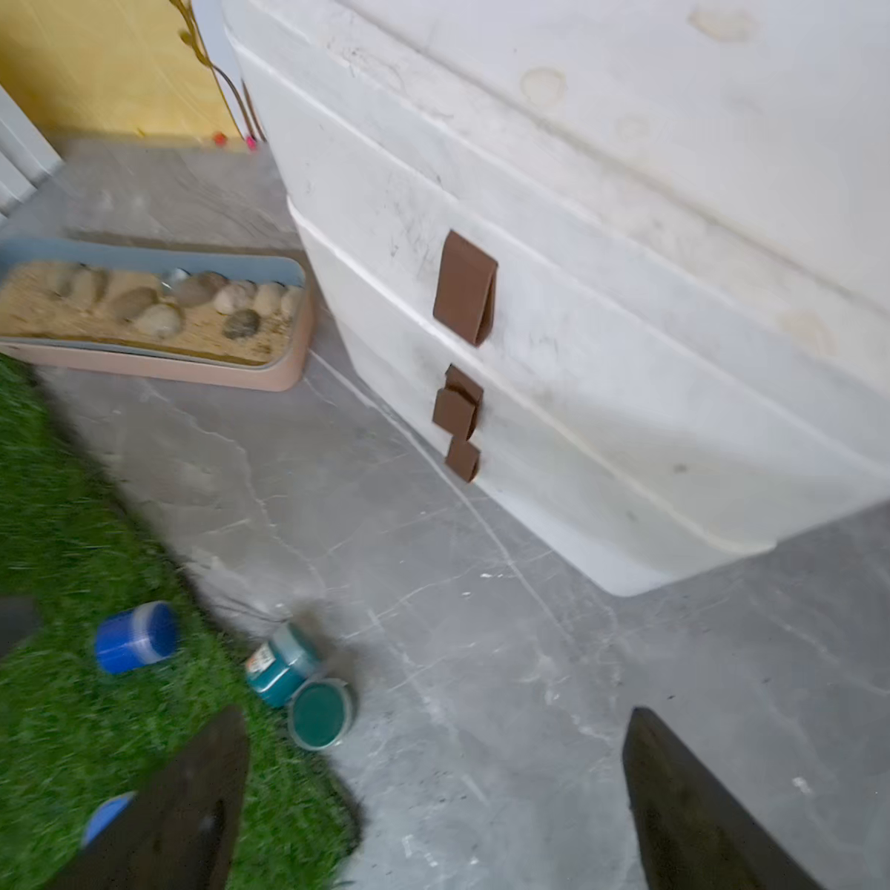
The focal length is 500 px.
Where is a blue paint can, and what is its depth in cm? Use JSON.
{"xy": [137, 638], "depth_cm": 29.9}
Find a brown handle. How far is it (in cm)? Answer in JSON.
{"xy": [463, 310], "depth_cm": 18.2}
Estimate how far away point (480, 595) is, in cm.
33.6
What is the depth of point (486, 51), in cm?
15.1
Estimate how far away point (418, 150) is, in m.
0.15
